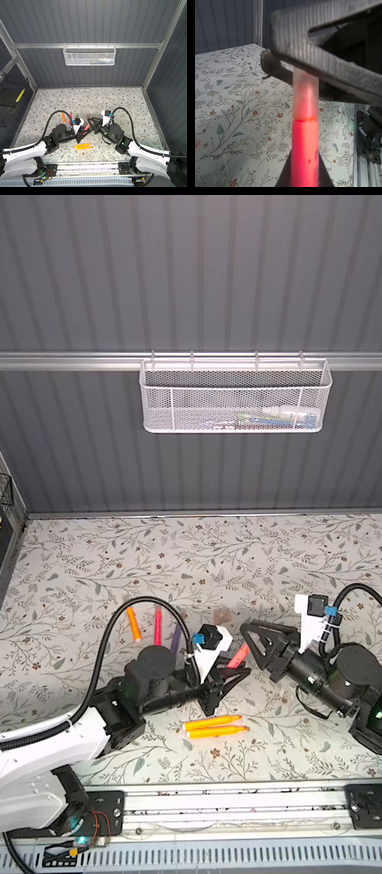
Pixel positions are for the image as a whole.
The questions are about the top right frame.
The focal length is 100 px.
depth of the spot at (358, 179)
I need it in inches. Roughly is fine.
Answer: 10 in
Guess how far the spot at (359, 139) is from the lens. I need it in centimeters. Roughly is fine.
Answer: 32 cm
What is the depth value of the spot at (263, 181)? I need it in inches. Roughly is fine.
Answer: 9 in
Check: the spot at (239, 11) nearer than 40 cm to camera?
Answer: No
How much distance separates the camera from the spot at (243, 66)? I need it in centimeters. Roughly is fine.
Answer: 52 cm
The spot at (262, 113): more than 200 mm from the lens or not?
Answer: Yes
